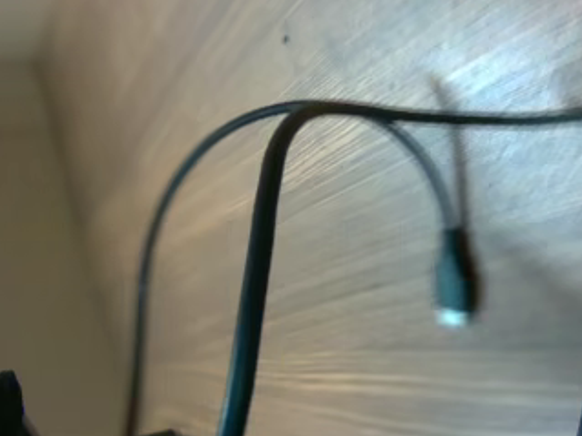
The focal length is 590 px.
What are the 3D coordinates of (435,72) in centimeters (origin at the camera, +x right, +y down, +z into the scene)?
(7.2, -7.3, 29.2)

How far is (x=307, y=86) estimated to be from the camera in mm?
379

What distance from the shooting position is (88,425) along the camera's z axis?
864 millimetres

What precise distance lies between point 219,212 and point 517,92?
30.9cm

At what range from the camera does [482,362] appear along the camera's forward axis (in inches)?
12.12

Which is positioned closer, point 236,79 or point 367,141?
point 367,141

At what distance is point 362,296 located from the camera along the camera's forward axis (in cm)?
37.8

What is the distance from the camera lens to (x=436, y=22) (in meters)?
0.285

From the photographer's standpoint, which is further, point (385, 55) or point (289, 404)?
point (289, 404)

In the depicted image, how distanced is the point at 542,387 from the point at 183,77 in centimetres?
38.1

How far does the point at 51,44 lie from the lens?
0.837 m

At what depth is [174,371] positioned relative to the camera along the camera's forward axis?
0.696m

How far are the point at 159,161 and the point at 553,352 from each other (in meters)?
0.436

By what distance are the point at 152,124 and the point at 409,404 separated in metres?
0.379

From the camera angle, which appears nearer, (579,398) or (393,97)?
(579,398)

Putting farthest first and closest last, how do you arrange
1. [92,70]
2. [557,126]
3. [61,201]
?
1. [61,201]
2. [92,70]
3. [557,126]

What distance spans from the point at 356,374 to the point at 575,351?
16.8 centimetres

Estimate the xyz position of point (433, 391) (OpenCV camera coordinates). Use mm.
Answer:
(83, 100, 343)

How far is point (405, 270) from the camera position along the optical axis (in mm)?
340

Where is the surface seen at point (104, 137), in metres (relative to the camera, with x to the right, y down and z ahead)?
(-0.228, -0.099, 0.730)

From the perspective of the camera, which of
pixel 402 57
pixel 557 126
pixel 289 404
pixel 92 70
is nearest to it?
pixel 557 126

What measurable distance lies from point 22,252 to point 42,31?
32.1cm

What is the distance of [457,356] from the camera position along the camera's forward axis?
322 millimetres
